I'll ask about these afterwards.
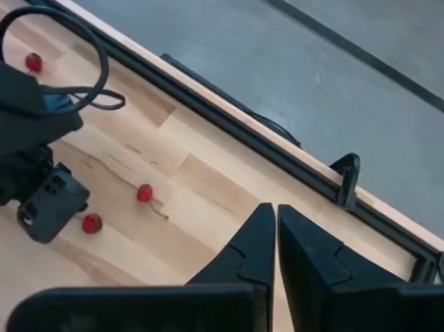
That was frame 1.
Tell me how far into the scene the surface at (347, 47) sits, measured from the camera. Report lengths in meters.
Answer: Around 1.60 meters.
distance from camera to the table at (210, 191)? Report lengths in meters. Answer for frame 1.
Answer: It's about 0.42 meters away.
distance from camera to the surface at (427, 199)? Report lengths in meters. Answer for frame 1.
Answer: Its depth is about 1.37 meters.
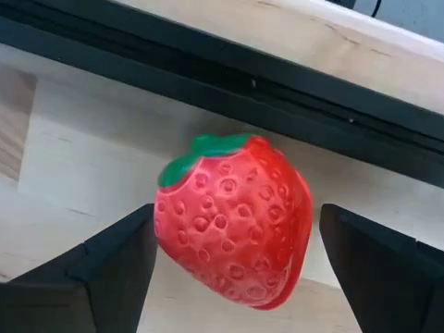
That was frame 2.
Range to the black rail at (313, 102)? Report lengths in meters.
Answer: The depth is 0.09 meters.
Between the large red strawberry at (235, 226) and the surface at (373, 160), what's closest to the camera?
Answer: I'd say the large red strawberry at (235, 226).
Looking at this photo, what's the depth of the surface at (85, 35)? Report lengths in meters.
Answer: Maybe 0.08 meters.
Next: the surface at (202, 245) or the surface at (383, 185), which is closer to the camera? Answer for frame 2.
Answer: The surface at (202, 245) is nearer the lens.
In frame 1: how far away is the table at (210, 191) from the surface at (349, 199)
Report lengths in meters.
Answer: That's roughly 0.18 meters.
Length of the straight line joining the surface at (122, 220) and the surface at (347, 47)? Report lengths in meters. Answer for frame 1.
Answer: The distance is about 1.58 meters.
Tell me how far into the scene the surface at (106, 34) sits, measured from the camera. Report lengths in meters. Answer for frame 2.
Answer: Roughly 0.08 meters from the viewpoint.
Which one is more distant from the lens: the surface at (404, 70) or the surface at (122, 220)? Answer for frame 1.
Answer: The surface at (404, 70), I'd say.
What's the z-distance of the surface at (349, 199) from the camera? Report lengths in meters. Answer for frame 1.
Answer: Somewhere near 0.40 meters.
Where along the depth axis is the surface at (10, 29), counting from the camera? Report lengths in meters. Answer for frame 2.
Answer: I'd say 0.08 meters.
